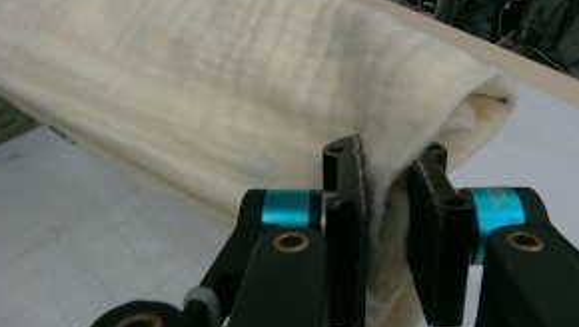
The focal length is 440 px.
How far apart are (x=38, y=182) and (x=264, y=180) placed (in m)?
0.26

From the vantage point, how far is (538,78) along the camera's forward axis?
1.275 feet

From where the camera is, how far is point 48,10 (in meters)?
0.16

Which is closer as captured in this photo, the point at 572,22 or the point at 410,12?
the point at 410,12

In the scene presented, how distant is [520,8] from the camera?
1.48 meters

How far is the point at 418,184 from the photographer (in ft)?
0.28

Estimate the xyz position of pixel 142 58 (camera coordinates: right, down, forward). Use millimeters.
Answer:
(-45, -33, 140)

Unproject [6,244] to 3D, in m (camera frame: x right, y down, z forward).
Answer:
(-0.176, 0.051, 0.292)

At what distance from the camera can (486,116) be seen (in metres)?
0.12

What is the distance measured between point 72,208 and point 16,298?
65mm

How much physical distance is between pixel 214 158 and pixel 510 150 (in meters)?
0.27

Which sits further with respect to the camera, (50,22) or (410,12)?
(410,12)

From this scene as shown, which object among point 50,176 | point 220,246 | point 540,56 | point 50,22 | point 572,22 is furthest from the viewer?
point 572,22

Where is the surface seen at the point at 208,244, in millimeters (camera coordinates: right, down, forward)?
(-49, 50, 279)

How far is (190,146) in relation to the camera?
0.13 metres

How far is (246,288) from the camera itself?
58 millimetres

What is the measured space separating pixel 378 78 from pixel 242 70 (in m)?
0.04

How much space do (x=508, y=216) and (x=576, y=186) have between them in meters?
0.27

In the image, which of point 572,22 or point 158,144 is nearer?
point 158,144

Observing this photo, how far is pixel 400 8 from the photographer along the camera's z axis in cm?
51.6

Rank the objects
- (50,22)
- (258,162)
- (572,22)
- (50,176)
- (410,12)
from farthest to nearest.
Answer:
(572,22) → (410,12) → (50,176) → (50,22) → (258,162)

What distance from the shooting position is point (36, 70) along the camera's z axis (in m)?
0.15
